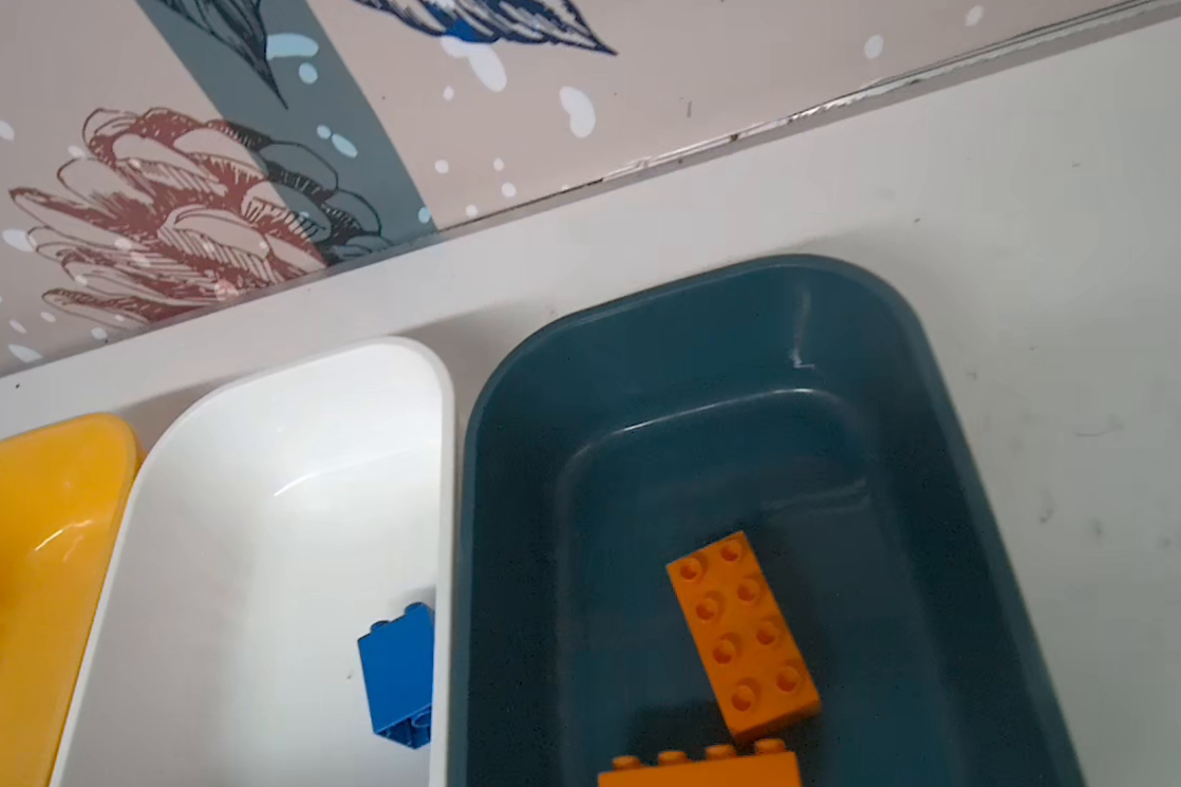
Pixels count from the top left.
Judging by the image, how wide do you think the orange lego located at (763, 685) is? The true width of the orange lego located at (763, 685) is 3.0 cm.
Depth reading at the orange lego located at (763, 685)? The distance from the camera to the orange lego located at (763, 685) is 23.9 cm.
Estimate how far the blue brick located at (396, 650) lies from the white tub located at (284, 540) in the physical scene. Going straight from the white tub located at (284, 540) to the blue brick located at (396, 650) covers 12.3 cm.
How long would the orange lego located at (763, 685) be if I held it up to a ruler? A ruler laid along the orange lego located at (763, 685) would read about 6.5 cm.
